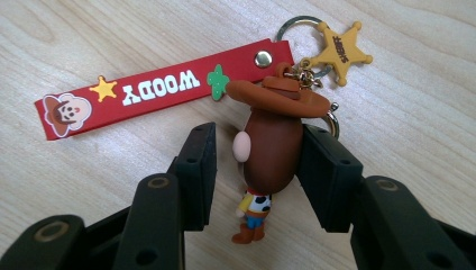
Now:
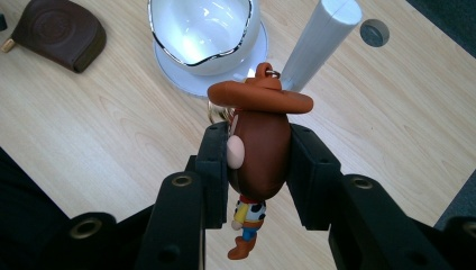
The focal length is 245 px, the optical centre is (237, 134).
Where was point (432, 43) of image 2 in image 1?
out of view
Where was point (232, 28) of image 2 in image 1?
out of view
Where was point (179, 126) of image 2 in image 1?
out of view
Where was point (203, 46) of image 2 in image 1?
out of view
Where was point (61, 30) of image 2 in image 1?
out of view
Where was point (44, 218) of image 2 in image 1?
out of view
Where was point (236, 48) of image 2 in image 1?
out of view
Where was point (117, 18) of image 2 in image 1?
out of view
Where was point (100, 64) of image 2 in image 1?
out of view
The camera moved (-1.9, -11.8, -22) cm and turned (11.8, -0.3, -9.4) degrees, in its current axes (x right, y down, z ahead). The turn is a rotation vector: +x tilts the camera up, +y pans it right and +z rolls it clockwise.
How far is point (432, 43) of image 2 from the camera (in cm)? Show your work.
Same point in image 1: out of view, so can't triangulate
Depth ≈ 39.4 cm
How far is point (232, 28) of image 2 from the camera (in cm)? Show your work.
Same point in image 1: out of view, so can't triangulate
Depth ≈ 35.1 cm
